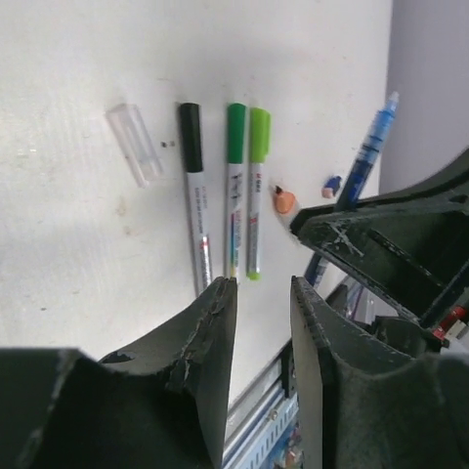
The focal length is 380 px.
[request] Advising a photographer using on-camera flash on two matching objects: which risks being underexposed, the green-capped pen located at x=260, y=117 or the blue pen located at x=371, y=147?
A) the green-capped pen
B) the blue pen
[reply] A) the green-capped pen
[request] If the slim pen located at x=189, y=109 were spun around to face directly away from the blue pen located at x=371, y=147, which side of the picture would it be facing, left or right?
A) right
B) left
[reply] B) left
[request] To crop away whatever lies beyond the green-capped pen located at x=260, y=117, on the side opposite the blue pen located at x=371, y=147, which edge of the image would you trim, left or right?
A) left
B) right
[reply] A) left
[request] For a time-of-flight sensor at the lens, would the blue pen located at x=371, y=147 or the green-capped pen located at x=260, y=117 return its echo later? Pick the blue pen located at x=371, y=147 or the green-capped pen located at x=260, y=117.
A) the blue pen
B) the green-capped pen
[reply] B) the green-capped pen
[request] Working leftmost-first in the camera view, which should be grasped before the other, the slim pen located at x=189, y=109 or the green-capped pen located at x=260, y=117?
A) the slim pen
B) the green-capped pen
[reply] A) the slim pen
